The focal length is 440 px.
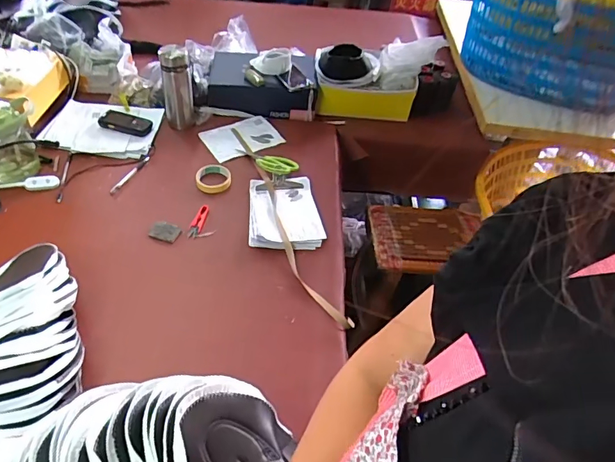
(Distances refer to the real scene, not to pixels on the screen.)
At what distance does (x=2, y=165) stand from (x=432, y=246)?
112.0 centimetres

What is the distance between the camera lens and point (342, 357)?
78.3 cm

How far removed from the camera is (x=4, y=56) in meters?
1.18

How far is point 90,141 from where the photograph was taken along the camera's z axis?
109.0 cm

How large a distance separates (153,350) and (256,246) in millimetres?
296

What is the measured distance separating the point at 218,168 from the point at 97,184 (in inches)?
11.97

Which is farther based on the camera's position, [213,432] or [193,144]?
[193,144]

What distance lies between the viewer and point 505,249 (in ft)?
0.86

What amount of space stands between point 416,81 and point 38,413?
1.13 m

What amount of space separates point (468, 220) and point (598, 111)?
1.440 ft

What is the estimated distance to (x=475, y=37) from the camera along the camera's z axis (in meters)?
1.26

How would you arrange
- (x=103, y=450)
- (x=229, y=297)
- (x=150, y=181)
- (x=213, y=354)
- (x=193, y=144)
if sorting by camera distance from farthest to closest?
1. (x=193, y=144)
2. (x=150, y=181)
3. (x=229, y=297)
4. (x=213, y=354)
5. (x=103, y=450)

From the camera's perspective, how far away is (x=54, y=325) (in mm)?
654

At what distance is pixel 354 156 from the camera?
125.2 cm

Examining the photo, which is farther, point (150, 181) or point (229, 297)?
point (150, 181)

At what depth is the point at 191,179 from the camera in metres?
1.04

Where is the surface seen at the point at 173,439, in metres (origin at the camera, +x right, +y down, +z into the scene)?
(-0.162, 0.250, 0.514)

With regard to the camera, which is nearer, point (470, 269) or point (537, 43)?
point (470, 269)

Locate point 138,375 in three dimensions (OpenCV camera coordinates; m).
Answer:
(-0.302, 0.257, 0.751)

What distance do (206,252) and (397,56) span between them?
0.74 meters

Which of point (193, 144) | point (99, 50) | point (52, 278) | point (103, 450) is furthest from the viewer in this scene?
point (99, 50)

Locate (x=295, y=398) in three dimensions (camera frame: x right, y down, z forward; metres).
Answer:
(-0.023, 0.276, 0.731)

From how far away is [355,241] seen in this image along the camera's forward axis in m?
1.68
